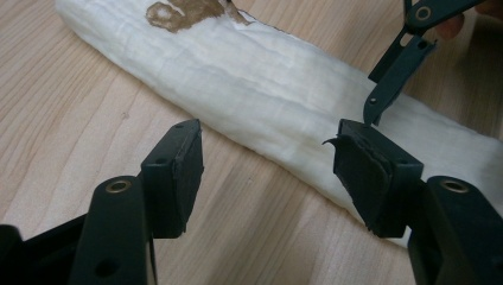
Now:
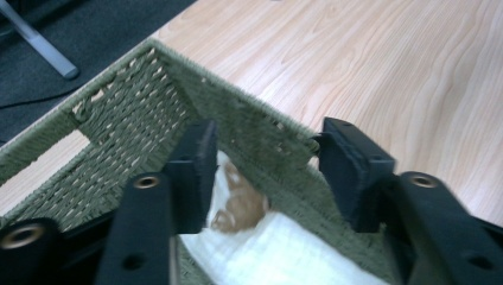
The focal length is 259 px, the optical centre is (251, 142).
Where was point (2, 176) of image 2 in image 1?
out of view
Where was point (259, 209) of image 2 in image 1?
out of view
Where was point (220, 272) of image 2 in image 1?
out of view
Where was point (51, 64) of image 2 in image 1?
out of view
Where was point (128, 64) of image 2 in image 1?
out of view
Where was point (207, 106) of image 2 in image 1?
out of view
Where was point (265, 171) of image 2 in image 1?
out of view
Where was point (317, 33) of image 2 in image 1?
out of view
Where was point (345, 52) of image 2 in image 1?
out of view
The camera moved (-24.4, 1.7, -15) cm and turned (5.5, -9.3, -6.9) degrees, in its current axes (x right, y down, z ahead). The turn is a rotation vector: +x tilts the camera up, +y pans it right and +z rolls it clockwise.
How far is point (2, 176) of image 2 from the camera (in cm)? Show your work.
Match in image 1: out of view, so can't triangulate
Estimated depth ≈ 16.1 cm
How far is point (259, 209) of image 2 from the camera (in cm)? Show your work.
Match in image 1: out of view, so can't triangulate
Estimated depth ≈ 25.4 cm
